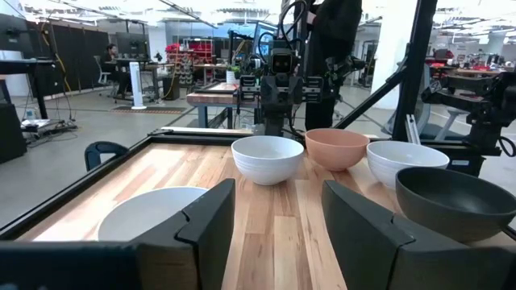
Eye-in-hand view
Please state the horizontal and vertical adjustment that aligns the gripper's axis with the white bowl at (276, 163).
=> 0.02 metres right / 0.14 metres down
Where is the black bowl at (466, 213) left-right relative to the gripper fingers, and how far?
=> 0.26 metres right
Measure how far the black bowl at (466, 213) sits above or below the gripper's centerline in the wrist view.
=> 0.14 metres down
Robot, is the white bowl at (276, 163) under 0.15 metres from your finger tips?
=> nope
